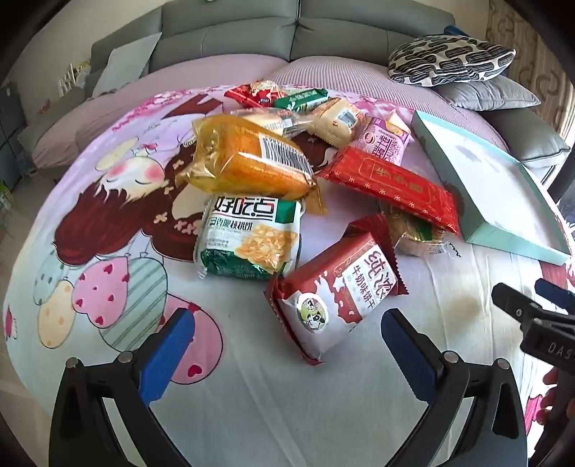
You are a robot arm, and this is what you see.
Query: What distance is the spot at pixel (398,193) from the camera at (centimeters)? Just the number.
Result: 13.8
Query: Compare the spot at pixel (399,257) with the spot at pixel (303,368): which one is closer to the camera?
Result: spot at pixel (303,368)
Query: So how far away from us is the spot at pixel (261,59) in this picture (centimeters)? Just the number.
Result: 61.6
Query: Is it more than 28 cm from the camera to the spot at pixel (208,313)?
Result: no
